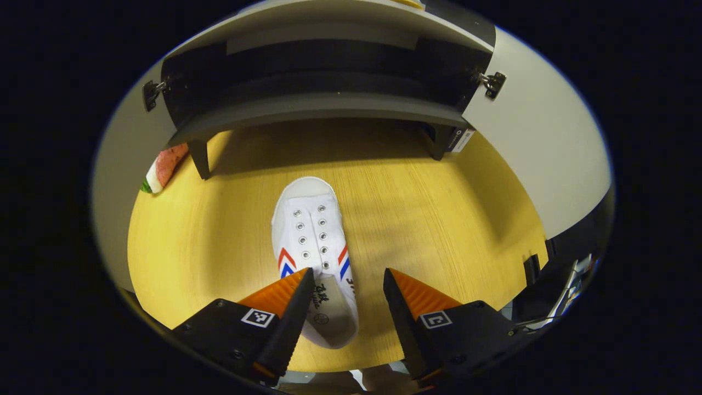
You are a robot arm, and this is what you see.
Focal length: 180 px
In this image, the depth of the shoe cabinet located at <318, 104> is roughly 182 mm.
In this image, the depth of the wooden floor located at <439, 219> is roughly 241 mm.
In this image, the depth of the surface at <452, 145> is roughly 310 mm.
